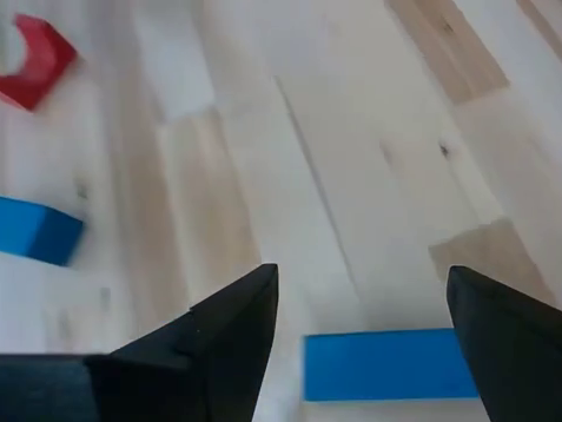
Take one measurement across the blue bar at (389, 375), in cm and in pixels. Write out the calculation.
Physical size ≈ 3.0 cm
Opposite edges: (388, 330), (390, 400)
Size in the image = √((390 - 388)² + (400 - 330)²) = 70 px
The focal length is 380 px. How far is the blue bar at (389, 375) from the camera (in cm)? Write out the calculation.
Distance from the camera = focal length · physical size / size in the image = 380 · 3.0 / 70 = 16.3 cm
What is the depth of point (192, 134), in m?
0.253
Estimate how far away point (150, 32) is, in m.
0.294
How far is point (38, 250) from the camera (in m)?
0.212
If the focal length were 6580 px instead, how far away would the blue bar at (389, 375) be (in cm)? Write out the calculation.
Distance from the camera = focal length · physical size / size in the image = 6580 · 3.0 / 70 = 282.0 cm
